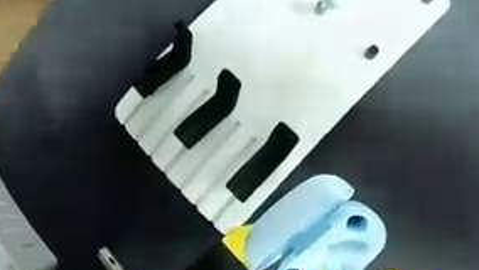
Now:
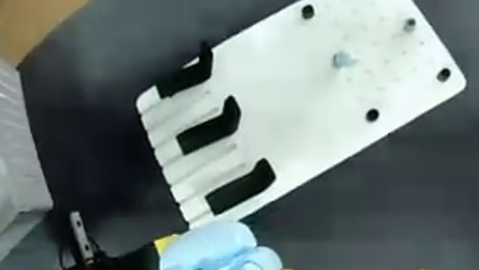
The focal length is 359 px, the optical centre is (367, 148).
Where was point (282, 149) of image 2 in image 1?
[290, 109]
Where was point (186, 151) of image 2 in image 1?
[188, 144]
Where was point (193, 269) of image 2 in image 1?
[283, 252]
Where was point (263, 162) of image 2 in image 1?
[281, 126]
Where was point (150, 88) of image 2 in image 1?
[128, 91]
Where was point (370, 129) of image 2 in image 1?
[373, 65]
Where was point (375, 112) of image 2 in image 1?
[374, 47]
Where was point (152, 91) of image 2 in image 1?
[131, 94]
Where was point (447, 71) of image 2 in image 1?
out of view
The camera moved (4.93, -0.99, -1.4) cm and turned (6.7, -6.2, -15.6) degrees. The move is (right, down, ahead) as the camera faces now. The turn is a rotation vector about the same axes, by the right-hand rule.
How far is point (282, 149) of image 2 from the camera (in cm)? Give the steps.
Match in image 1: (290, 109)
Lens distortion: small
With the camera's turn undone = (290, 109) rotated by (-6.7, 6.2, 15.6) degrees = (337, 137)
Parallax in x = 337 − 282 = 55 px
Pixels from centre = 337 − 367 = -30 px
Depth = (focal length × move right − pixels from centre × move ahead) / parallax = (359 × 4.93 − (-30) × (-1.4)) / 55 = (1769.87 − 42) / 55 = 1727.87 / 55 = 31.4 cm
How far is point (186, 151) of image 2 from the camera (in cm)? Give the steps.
Match in image 1: (188, 144)
Lens distortion: too large to triangulate
Estimated depth ≈ 28.4 cm
